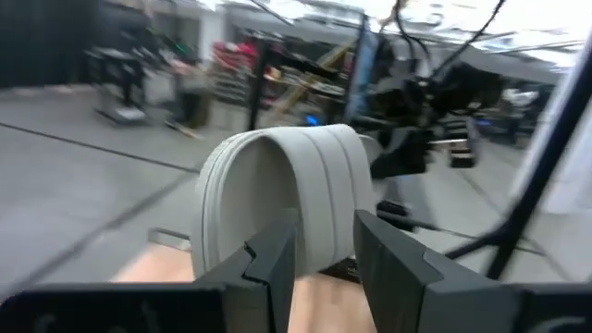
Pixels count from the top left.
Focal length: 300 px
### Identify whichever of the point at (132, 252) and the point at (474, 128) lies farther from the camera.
the point at (132, 252)

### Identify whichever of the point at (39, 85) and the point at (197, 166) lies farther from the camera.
the point at (39, 85)

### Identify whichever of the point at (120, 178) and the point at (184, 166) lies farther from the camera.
the point at (184, 166)

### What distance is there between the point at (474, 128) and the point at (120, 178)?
3.02 metres

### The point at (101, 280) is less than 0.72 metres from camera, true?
no

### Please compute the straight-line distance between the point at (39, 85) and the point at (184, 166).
2.98 metres

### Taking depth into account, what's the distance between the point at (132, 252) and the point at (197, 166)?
1.49 metres

